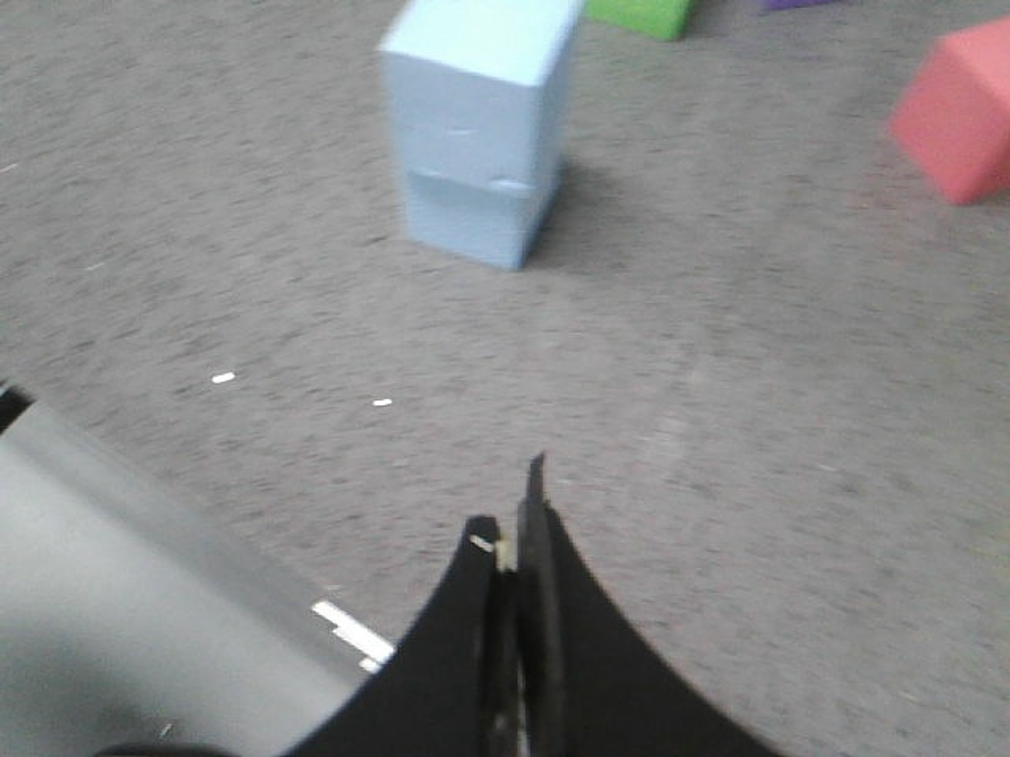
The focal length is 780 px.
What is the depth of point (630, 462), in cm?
33.4
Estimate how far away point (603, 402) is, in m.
0.348
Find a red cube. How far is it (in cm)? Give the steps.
Location: (952, 117)
Edge pixels: (950, 35), (950, 201)
Size in pixels = 201 - 35 = 166 px
Real size: about 8.1 cm
Distance from the camera = focal length * real size / size in pixels = 780 * 8.1 / 166 = 38.1 cm
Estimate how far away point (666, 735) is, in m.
0.063
